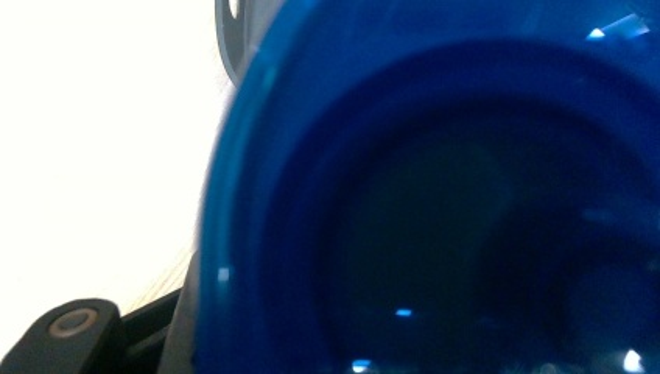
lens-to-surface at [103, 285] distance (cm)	19.0
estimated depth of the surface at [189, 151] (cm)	18.4
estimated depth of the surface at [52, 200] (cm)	18.8
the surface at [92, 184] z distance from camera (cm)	18.7
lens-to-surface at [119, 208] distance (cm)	18.7
